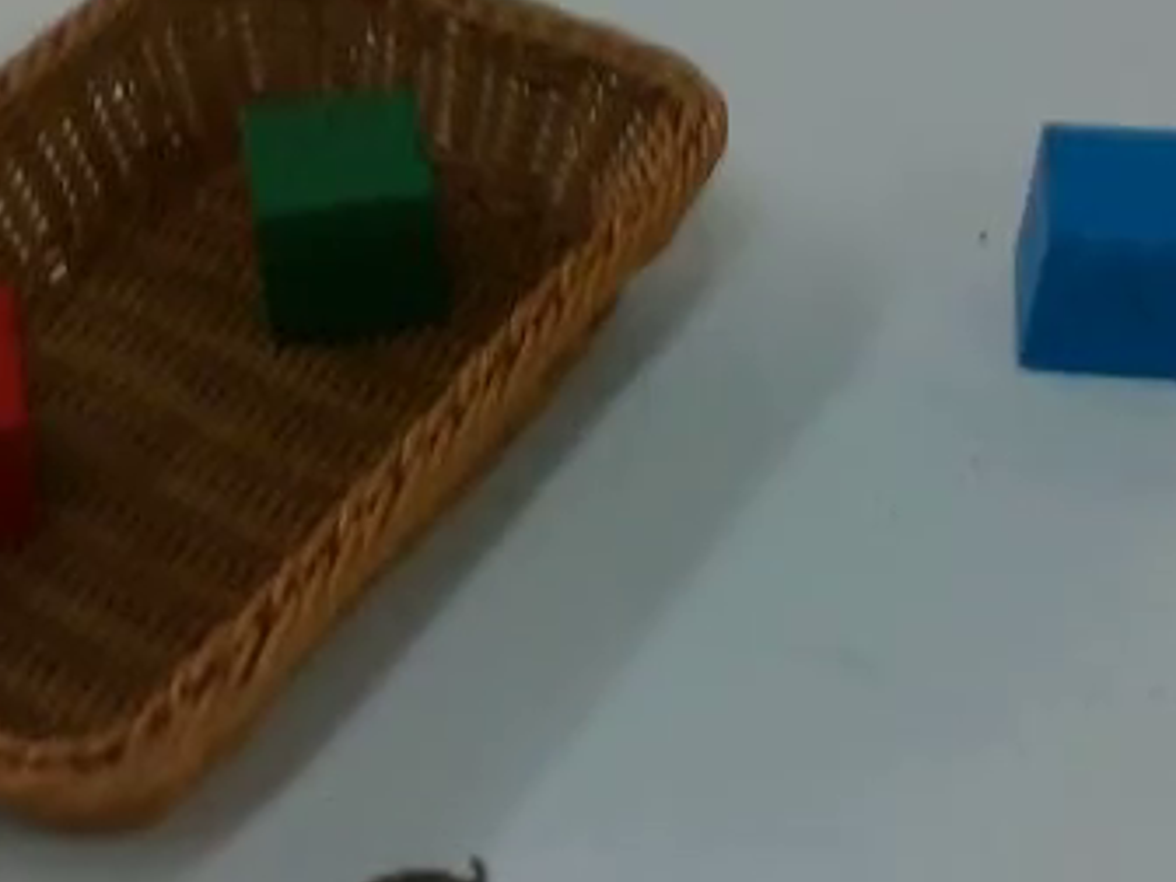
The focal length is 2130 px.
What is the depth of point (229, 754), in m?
0.517
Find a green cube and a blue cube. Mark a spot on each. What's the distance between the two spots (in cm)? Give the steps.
Green cube: at (341, 169), depth ≈ 57.6 cm
Blue cube: at (1132, 229), depth ≈ 55.4 cm
Gap across the image ≈ 20.5 cm
Depth gap = 57.6 - 55.4 = 2.2 cm
Straight-line distance = √(gap across the image² + depth gap²) = √(20.5² + 2.2²) = 20.6 cm
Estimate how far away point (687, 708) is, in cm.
51.8
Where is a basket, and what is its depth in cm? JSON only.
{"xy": [232, 481], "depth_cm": 56.9}
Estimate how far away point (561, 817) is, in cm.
49.8
